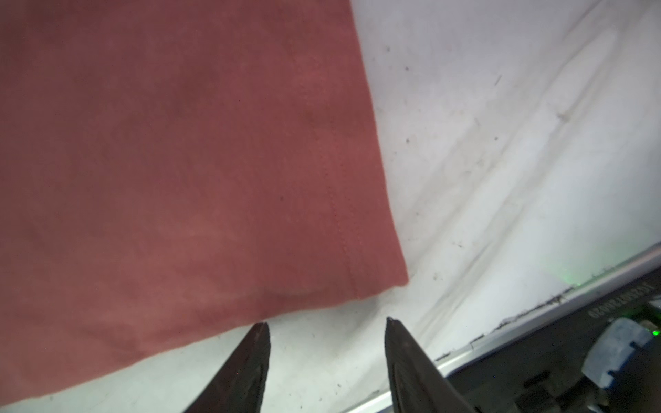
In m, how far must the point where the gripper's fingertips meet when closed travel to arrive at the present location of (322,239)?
0.04

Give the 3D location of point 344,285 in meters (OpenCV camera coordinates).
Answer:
(0.008, 0.035, 0.103)

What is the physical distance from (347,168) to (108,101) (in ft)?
0.27

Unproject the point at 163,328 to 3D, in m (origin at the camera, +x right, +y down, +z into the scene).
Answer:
(-0.070, 0.051, 0.099)

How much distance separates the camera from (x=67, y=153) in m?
0.08

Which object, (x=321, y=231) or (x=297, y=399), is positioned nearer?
(x=321, y=231)

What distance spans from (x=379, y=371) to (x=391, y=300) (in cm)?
3.9

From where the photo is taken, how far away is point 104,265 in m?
0.09

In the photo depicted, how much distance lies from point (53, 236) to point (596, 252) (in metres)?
0.23

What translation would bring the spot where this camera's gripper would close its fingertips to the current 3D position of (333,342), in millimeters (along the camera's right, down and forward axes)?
(4, 13, 17)

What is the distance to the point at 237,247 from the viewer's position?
94 mm

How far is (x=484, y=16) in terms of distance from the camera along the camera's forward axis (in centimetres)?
8.3

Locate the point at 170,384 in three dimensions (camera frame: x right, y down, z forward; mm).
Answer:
(-73, 80, 108)

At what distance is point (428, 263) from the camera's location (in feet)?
0.35

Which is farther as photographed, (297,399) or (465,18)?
(297,399)

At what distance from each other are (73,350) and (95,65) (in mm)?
105

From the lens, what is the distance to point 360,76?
0.274 feet

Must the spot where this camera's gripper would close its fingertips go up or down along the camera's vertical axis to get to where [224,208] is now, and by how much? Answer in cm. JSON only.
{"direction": "up", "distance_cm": 4.8}

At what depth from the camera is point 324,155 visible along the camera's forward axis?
8.9cm

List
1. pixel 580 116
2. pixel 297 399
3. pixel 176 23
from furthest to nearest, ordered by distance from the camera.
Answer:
1. pixel 297 399
2. pixel 580 116
3. pixel 176 23

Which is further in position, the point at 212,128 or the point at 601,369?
the point at 601,369

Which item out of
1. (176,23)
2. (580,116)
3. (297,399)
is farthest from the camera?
(297,399)

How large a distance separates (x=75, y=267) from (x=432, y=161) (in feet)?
0.47

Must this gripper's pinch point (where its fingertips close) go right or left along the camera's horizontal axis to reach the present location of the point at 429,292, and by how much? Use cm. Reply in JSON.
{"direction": "right", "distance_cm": 4.9}

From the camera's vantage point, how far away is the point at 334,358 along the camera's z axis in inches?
4.48

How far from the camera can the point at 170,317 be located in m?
0.10

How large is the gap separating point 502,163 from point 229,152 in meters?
0.11
